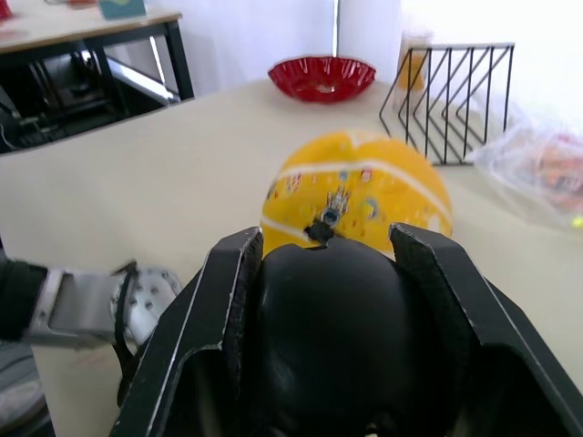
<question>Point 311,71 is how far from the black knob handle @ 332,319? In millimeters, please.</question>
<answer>around 852 mm</answer>
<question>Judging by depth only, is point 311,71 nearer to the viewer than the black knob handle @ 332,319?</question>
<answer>no</answer>
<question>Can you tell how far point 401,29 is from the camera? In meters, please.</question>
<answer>around 0.823 m</answer>
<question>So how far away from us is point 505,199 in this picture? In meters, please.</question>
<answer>around 0.465 m</answer>
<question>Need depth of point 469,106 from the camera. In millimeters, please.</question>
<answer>around 677 mm</answer>
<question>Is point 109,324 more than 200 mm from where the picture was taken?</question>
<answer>yes</answer>
